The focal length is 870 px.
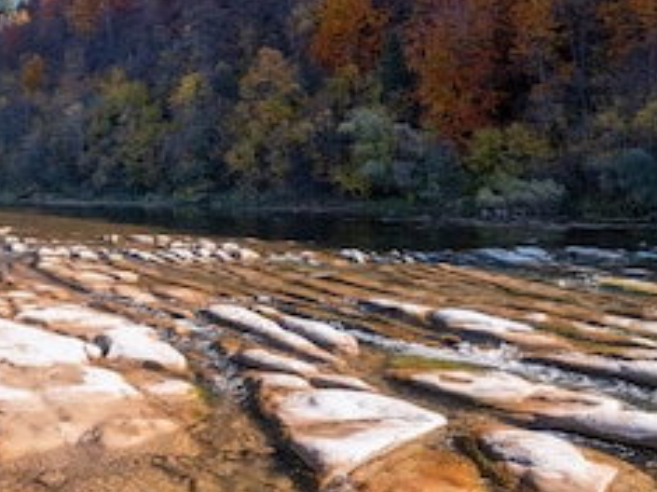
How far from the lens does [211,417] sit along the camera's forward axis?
411 inches

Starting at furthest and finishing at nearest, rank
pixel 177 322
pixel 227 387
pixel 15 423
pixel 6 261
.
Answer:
pixel 6 261 → pixel 177 322 → pixel 227 387 → pixel 15 423

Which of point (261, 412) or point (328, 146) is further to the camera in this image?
point (328, 146)

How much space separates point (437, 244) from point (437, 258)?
641 centimetres

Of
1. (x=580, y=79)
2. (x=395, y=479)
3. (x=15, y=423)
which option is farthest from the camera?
(x=580, y=79)

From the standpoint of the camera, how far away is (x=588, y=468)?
25.3 ft

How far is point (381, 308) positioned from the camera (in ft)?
58.3

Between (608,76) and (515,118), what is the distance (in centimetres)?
884

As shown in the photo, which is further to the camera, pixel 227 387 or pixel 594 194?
pixel 594 194

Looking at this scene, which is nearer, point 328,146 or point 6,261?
point 6,261

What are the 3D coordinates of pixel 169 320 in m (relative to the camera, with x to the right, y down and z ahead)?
(-2.86, 1.40, 16.95)

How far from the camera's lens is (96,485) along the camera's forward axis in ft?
27.4

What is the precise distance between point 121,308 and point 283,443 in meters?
9.75

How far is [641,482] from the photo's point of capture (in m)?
7.51

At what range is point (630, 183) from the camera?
44307 mm

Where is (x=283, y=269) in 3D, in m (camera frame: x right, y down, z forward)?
(-1.18, 0.71, 26.00)

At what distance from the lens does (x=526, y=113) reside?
60.0 meters

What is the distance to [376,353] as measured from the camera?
532 inches

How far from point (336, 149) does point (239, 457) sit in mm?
58261

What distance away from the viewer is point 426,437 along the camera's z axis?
899cm

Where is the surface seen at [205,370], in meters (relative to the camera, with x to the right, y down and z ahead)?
(-1.68, 1.79, 12.82)

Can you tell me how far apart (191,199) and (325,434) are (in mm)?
71050

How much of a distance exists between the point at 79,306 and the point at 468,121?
5039 centimetres
